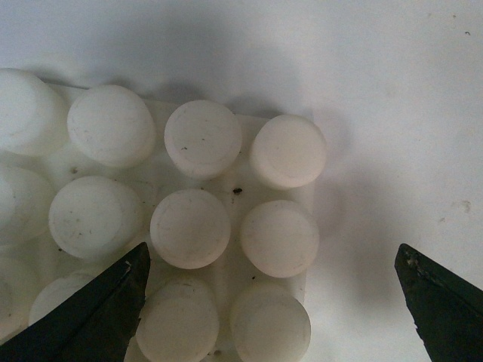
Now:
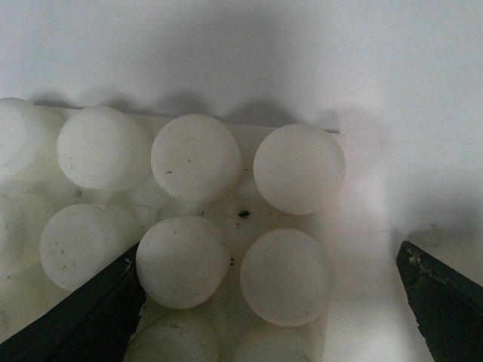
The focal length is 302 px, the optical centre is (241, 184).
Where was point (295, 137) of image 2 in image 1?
moved
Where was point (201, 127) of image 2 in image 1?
moved
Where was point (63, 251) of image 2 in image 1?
moved
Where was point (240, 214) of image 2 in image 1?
moved
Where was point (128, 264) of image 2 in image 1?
on the gripper
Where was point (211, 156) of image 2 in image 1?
moved
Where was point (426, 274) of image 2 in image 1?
on the gripper
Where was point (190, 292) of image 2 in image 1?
moved
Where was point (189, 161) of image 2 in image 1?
moved
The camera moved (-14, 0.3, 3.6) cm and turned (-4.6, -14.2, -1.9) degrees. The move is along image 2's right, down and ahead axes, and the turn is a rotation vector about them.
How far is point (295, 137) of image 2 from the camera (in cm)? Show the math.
In image 1: it moved, so can't triangulate
Depth ≈ 8.3 cm
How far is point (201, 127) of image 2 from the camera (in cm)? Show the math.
In image 1: it moved, so can't triangulate
Depth ≈ 8.6 cm
